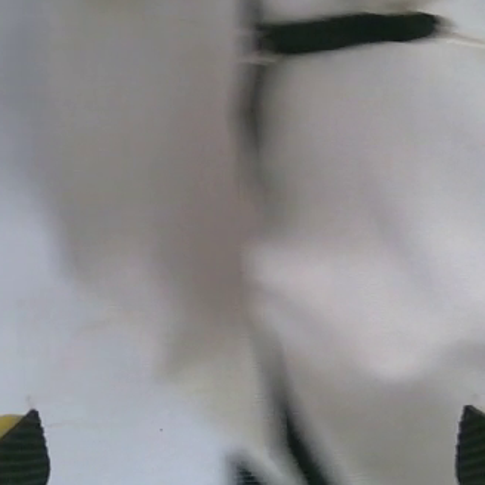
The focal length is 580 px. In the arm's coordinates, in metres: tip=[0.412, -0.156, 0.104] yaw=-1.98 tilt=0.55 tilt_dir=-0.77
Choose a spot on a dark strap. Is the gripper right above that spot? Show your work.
Dark strap: pixel (351, 28)
Where the gripper would land: (198, 358)
Gap right in the picture ≈ 0.047 m
Gap up in the picture ≈ 0.097 m
Picture right, in the arm's axes = (cos(yaw), sin(yaw)) = (cos(-1.98), sin(-1.98)) = (-0.398, -0.917)
Picture up, in the arm's axes = (-sin(yaw), cos(yaw)) = (0.917, -0.398)
Move = gap right × picture right + gap up × picture up = 0.047 × (-0.398, -0.917) + 0.097 × (0.917, -0.398) = (0.070, -0.082) m
New position = tip + move = (0.412, -0.156) + (0.070, -0.082) = (0.482, -0.238) m
Distance to move = √(0.070² + (-0.082)²) = 0.108 m
Lined up (within 0.02 m)? 0.108 ≥ 0.02, so no
